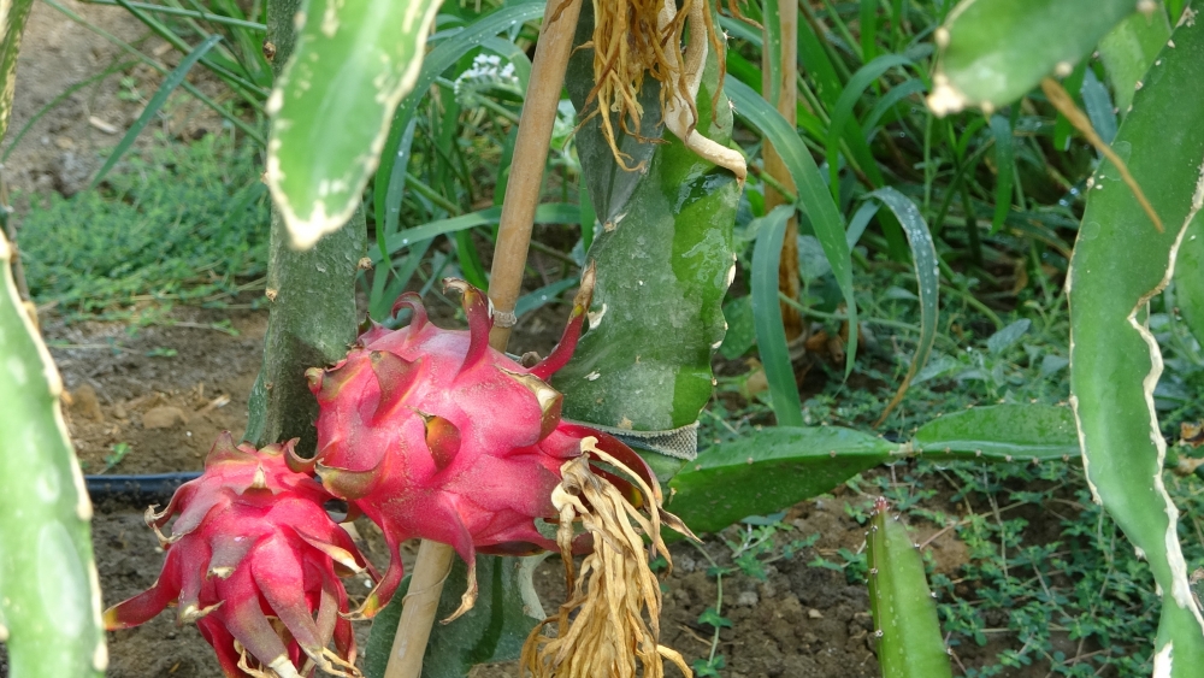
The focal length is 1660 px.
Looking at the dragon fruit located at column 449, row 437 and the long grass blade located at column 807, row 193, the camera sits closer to the dragon fruit.
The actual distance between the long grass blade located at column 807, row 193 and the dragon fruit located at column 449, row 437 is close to 0.34 m.
